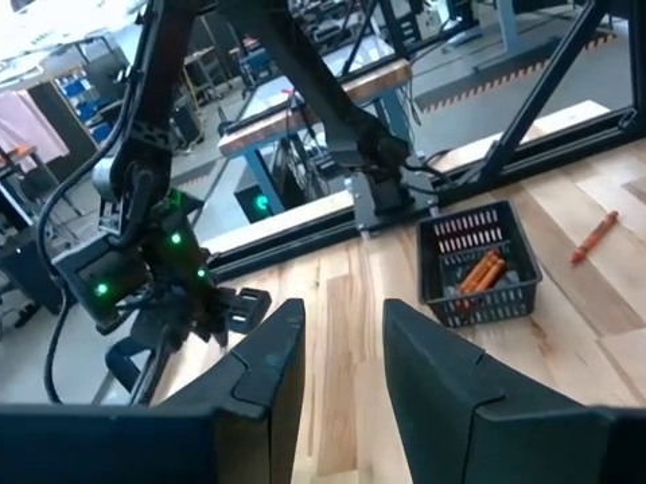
Camera distance of the spot at pixel (216, 227), in m? Digits only.
3.32
Q: distance between the spot at pixel (584, 203) and the spot at pixel (67, 217), in m? Digits only.
5.87
What's nearer the camera in this picture, the spot at pixel (350, 110) or the spot at pixel (203, 209)?
spot at pixel (350, 110)
How distant is the spot at pixel (350, 110) from the spot at pixel (203, 209), in m? Digits only.
3.38
What's the distance to the spot at pixel (67, 217) from the camera position, in m? Digits only.
5.26
Judging by depth only, is the spot at pixel (584, 203) nearer to the viewer than the spot at pixel (20, 191)? Write 1 for yes and 0 for no.
1
What's the range from the camera to the spot at pixel (386, 50), in m? Digits only.
1.76
